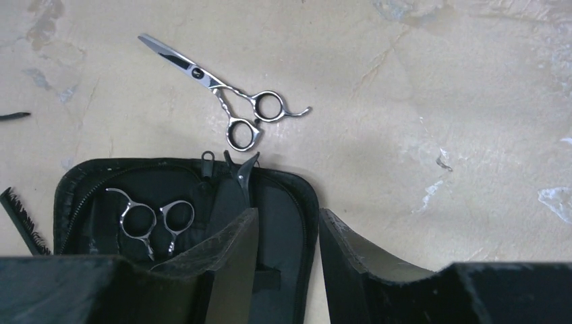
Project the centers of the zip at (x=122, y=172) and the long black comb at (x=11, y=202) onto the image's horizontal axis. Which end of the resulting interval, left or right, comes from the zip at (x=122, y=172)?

Right

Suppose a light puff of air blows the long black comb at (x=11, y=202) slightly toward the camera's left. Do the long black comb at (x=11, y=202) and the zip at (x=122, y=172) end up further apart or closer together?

Further apart

